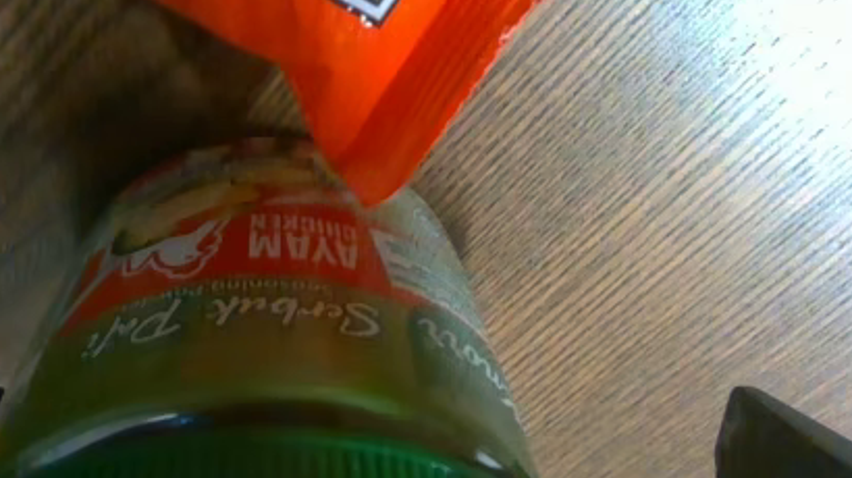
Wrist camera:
[request] Sideways and up-down adjustment to point the claw at the green-lidded jar? Use cm. Number only. Use signs: + is right and down.
[reply] -0.9, -3.0
[request] What's the camera's distance to the green-lidded jar? Use cm. Number only.
[reply] 5.7
